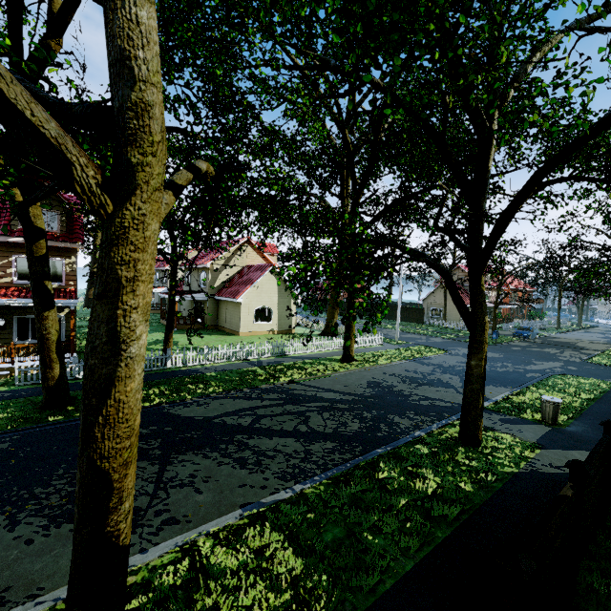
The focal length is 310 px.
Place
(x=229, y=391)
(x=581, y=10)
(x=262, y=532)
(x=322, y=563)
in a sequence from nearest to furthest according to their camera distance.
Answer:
(x=581, y=10), (x=322, y=563), (x=262, y=532), (x=229, y=391)

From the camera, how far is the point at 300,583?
16.0 feet

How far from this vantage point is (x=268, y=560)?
539 cm

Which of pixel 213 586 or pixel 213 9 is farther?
pixel 213 9

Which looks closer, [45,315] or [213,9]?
[213,9]

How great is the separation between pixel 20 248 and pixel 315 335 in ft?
71.3

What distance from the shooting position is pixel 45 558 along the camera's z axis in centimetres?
526

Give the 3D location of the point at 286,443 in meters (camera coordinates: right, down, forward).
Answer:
(-0.58, 4.31, 9.54)

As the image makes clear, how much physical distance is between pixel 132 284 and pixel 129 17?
2358 mm

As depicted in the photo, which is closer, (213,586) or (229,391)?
(213,586)

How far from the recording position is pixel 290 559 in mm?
5395

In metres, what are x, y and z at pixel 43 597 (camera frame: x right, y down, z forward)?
(-4.00, 4.45, 4.66)

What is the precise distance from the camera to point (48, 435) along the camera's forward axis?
9.25 metres

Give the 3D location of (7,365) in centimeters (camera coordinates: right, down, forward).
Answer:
(-1364, 273, 1397)

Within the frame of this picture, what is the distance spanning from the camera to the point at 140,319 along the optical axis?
299 centimetres

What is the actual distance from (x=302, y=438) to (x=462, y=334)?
3294 centimetres

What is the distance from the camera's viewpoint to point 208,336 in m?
26.1

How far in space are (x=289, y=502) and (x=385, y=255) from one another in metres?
6.74

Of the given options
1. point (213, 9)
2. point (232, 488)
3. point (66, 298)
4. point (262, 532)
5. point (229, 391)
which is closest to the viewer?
point (262, 532)

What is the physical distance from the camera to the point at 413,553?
5.64 m

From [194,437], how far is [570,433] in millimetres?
13141

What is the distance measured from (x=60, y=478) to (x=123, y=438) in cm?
661

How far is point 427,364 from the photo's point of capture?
21.2 meters
